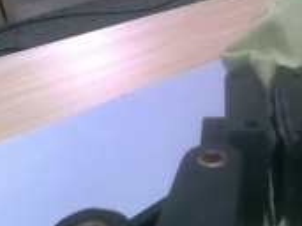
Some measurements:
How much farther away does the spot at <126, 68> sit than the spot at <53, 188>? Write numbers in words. Four inches.
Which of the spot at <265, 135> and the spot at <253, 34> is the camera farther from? The spot at <253, 34>.
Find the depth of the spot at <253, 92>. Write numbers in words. Four inches.
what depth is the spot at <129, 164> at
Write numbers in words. Nine inches.
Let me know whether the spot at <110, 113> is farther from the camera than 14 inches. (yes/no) No.
